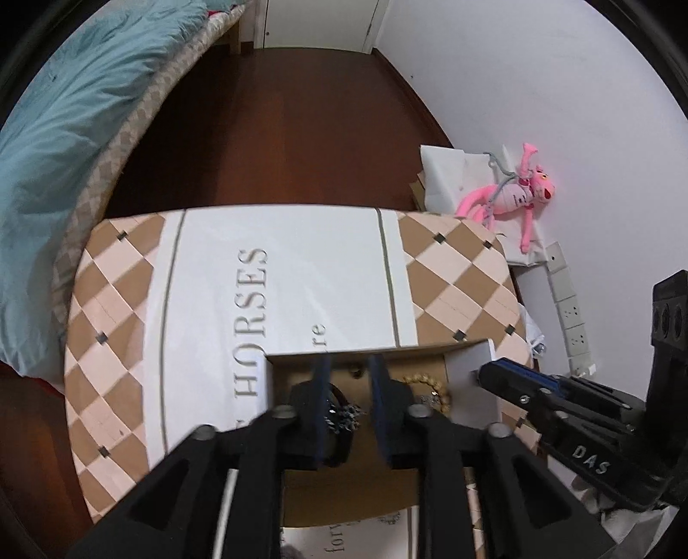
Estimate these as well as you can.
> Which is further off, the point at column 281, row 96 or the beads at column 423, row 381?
The point at column 281, row 96.
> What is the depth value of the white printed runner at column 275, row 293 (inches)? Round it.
Around 10 in.
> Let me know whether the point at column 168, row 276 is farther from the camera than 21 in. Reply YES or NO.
NO.
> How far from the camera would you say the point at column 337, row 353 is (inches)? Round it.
Around 7 in.
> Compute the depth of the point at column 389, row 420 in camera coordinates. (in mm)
Around 75 mm.
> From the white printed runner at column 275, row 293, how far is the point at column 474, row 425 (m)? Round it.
Around 0.22 m.
